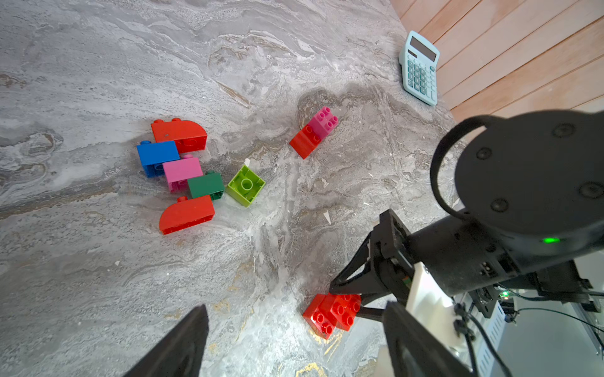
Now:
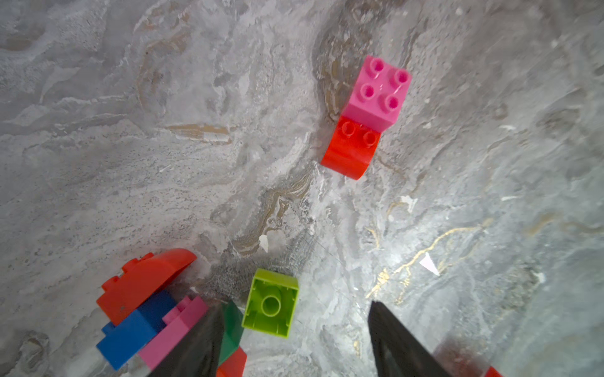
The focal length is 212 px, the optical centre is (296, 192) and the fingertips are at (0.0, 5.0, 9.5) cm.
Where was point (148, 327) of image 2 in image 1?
[177, 153]
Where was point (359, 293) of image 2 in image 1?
[289, 214]
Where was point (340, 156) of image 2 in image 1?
[300, 141]
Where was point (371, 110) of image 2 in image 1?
[321, 124]
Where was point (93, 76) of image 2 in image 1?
[187, 37]
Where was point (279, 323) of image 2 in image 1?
[246, 197]
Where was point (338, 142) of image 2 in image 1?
[301, 133]
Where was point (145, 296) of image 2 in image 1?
[182, 137]
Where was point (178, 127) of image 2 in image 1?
[223, 85]
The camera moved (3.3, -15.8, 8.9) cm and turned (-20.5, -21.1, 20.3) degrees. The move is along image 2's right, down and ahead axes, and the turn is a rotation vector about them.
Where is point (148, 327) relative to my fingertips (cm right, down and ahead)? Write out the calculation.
In image 1: (177, 153)
Lens distortion: small
Without the rotation = (177, 153) rotated by (20.5, 21.1, -20.3) degrees = (240, 109)
Shift in y = 109 - 327 = -218 px
Pixels from centre = 109 - 192 = -83 px
Depth = (focal length × move down - pixels from centre × move ahead) / shift = (212 × (-15.8) - (-83) × 8.9) / (-218) = (-3349.6 - (-738.7)) / (-218) = -2610.9 / (-218) = 12.0 cm
Right of the camera ≈ -8.4 cm
Down from the camera ≈ 7.2 cm
From the fingertips = (right, down, depth) - fingertips = (-8.4, 7.2, 12.0) - (0.0, 5.0, 9.5) = (-8.4, 2.2, 2.5) cm
Between the fingers? no
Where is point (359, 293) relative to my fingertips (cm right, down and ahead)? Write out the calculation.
In image 1: (289, 214)
Lens distortion: small
Without the rotation = (289, 214) rotated by (20.5, 21.1, -20.3) degrees = (365, 123)
Shift in y = 123 - 293 = -170 px
Pixels from centre = 123 - 192 = -69 px
Depth = (focal length × move down - pixels from centre × move ahead) / shift = (212 × (-15.8) - (-69) × 8.9) / (-170) = (-3349.6 - (-614.1)) / (-170) = -2735.5 / (-170) = 16.1 cm
Right of the camera ≈ 4.7 cm
Down from the camera ≈ 7.1 cm
From the fingertips = (right, down, depth) - fingertips = (4.7, 7.1, 16.1) - (0.0, 5.0, 9.5) = (4.7, 2.1, 6.6) cm
Between the fingers? no
